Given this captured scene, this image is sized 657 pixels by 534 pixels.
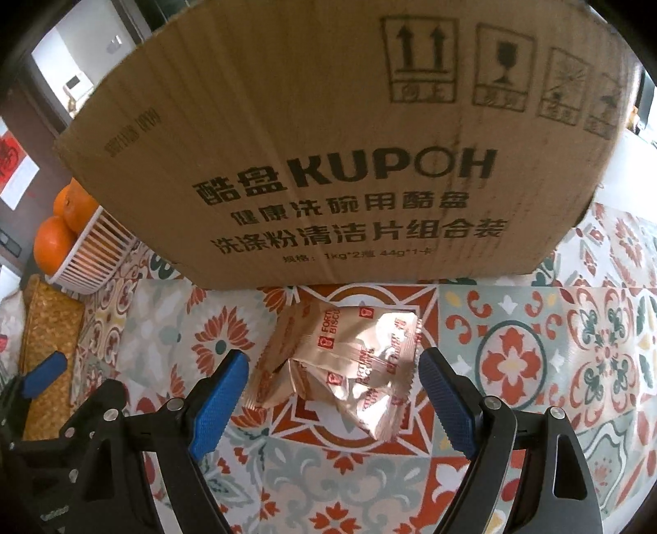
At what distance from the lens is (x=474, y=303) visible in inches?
5.27

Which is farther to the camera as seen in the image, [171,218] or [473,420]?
[171,218]

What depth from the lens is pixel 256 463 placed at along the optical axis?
0.120 metres

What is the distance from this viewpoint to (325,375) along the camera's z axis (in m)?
0.104

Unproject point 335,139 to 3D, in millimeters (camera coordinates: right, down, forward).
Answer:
(1, -40, 62)

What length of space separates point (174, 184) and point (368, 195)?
0.236ft

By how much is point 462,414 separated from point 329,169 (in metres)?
0.089

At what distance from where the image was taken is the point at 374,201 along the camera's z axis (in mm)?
85

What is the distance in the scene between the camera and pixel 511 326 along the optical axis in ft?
0.401

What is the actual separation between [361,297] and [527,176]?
112 millimetres

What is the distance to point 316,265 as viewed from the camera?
131mm

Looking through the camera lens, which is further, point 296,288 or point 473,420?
point 296,288

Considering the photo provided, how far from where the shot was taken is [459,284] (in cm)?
14.1

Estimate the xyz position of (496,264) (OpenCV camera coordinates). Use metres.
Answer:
(0.090, -0.010, 0.117)

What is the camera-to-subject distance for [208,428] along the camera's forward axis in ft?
0.227

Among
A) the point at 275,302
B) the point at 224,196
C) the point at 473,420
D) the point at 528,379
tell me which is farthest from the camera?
the point at 275,302

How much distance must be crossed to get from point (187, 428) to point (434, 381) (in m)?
0.094

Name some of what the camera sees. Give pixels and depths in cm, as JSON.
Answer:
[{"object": "patterned cloth", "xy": [534, 349], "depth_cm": 11.2}, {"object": "cardboard box", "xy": [329, 144], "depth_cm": 6.4}, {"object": "biscuit packets", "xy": [349, 366], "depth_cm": 10.7}]
